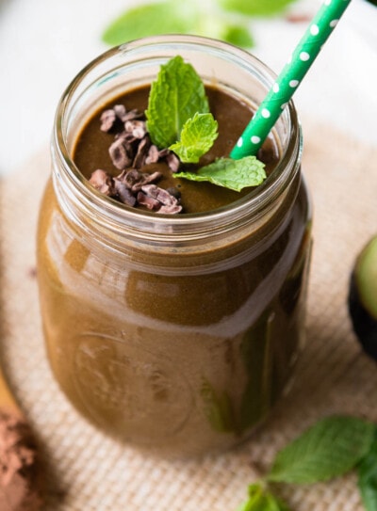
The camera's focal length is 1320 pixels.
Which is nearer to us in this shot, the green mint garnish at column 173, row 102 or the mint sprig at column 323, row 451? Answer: Checking the green mint garnish at column 173, row 102 against the mint sprig at column 323, row 451, the one with less depth is the green mint garnish.
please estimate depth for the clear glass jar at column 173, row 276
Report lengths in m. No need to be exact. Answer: The distance between the lens and the clear glass jar at column 173, row 276 is 0.37 m.
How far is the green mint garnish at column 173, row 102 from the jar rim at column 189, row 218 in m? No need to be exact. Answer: The distance separating the green mint garnish at column 173, row 102 and the jar rim at column 189, row 218 is roughly 0.05 m.
